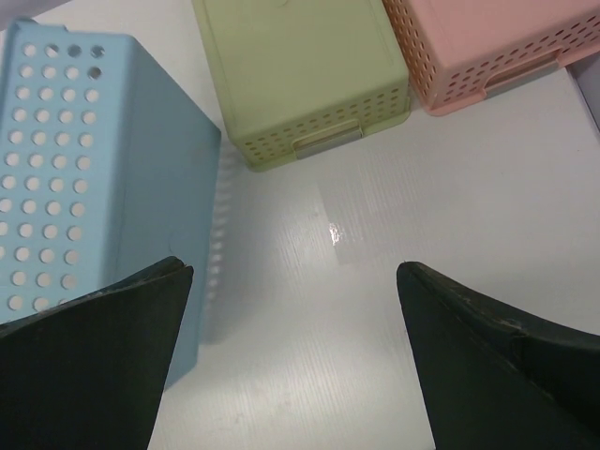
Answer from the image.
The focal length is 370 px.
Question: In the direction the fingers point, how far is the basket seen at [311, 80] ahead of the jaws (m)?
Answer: I'd say 0.264 m.

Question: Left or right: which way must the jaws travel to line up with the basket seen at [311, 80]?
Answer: From what I can see, right.

